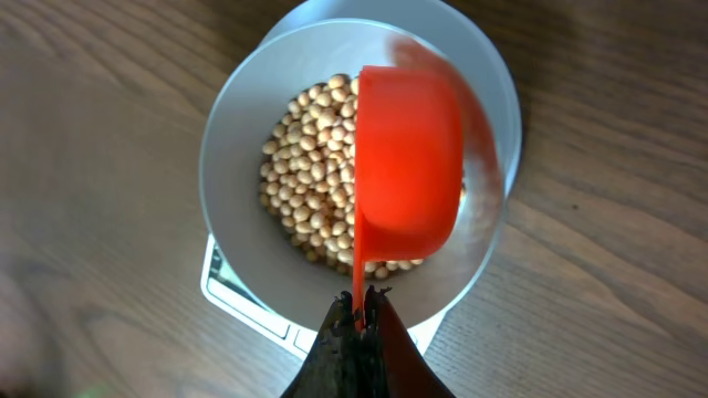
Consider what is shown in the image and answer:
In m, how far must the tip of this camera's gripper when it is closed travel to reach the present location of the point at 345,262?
0.079

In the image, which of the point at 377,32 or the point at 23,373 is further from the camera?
the point at 23,373

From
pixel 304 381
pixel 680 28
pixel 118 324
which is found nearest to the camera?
pixel 304 381

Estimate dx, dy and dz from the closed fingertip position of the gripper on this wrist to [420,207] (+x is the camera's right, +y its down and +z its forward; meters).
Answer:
(0.019, -0.032, 0.001)

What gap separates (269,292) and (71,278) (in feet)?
0.898

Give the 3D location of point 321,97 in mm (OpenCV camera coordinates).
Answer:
(-13, -45, 162)

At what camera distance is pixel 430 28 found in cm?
15.7

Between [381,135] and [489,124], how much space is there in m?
0.040

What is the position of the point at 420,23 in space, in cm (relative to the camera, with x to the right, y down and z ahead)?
(3.1, -7.6, 15.8)

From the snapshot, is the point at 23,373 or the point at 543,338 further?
the point at 23,373

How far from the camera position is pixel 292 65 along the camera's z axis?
0.147 meters

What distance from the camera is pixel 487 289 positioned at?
0.663 ft

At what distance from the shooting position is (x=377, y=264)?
169 mm

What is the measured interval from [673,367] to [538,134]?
5.31 inches

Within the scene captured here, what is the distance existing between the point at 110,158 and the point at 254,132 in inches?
7.35

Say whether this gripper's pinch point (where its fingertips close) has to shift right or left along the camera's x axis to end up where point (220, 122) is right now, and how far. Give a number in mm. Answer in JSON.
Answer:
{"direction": "left", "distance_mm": 53}

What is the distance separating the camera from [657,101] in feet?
0.537

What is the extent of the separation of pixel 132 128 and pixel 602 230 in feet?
1.028

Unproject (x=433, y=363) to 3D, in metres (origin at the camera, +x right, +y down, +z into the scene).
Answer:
(0.051, 0.103, 0.220)

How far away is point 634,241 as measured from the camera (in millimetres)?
175

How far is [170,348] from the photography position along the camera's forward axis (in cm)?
29.2

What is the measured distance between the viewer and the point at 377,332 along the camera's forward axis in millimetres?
71

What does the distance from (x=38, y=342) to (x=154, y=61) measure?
12.18 inches

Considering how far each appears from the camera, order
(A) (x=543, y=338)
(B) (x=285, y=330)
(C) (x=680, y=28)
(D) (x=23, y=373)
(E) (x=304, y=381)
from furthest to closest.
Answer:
1. (D) (x=23, y=373)
2. (B) (x=285, y=330)
3. (A) (x=543, y=338)
4. (C) (x=680, y=28)
5. (E) (x=304, y=381)

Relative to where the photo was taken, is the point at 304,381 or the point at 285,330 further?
the point at 285,330

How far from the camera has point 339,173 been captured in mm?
167

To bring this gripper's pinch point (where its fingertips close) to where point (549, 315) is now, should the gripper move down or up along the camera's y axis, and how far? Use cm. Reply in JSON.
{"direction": "down", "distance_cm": 3.0}
